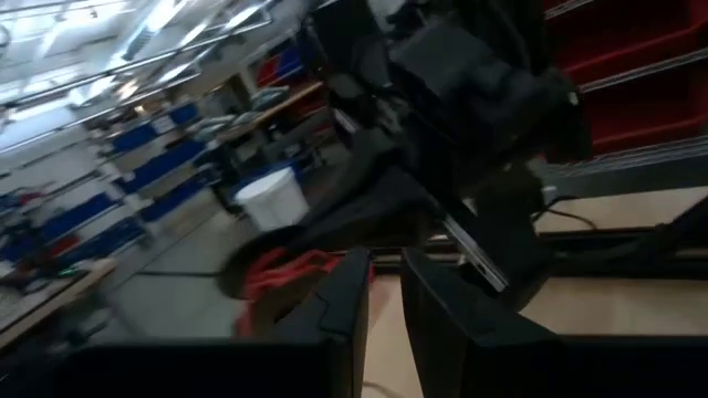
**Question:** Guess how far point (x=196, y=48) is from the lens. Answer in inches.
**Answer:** 211.6 inches

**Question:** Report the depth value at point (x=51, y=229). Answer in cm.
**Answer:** 422.2 centimeters

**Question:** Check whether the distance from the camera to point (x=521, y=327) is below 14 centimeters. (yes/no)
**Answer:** yes

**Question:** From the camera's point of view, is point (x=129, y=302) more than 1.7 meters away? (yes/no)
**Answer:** yes

